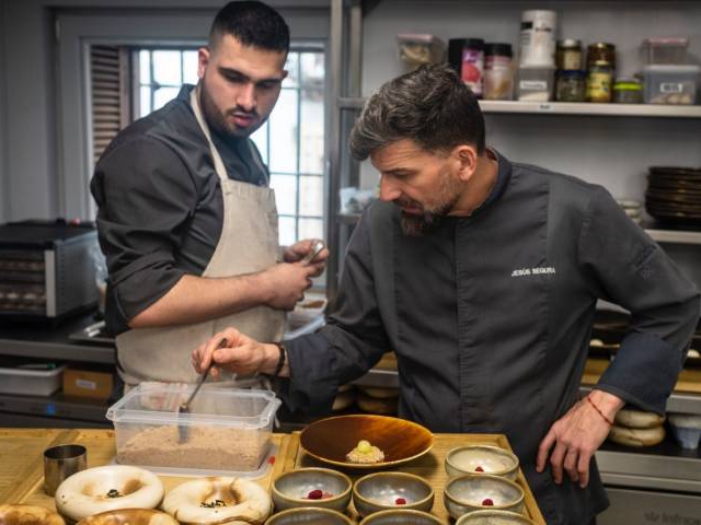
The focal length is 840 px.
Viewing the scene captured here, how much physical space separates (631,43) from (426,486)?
2.12 metres

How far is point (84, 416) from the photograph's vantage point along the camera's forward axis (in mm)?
2699

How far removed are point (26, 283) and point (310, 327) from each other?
980mm

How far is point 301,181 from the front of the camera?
3.41 meters

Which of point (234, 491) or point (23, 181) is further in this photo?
point (23, 181)

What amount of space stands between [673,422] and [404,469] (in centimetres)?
132

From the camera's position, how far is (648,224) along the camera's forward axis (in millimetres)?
2826

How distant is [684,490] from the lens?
8.02 feet

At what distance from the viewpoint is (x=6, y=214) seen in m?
3.47

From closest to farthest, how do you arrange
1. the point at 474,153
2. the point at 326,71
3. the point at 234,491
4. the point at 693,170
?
the point at 234,491 < the point at 474,153 < the point at 693,170 < the point at 326,71

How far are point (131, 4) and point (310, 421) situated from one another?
1793 mm

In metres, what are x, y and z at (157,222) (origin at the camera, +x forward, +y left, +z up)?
(1.84, 0.42, 0.09)

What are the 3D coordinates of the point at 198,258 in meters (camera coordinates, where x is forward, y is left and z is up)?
(1.95, 0.35, 0.01)

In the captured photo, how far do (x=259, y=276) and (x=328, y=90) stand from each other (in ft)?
4.73

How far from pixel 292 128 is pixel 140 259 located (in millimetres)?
1648

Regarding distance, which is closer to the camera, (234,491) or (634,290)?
(234,491)

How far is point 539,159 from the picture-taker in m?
3.05

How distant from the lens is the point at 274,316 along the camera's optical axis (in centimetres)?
211

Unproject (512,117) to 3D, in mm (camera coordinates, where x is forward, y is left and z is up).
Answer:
(3049, -587, 527)

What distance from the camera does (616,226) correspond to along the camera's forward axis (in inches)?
70.8

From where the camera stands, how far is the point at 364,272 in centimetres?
194

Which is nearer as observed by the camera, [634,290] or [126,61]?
[634,290]

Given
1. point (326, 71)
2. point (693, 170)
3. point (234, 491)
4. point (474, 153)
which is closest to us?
point (234, 491)
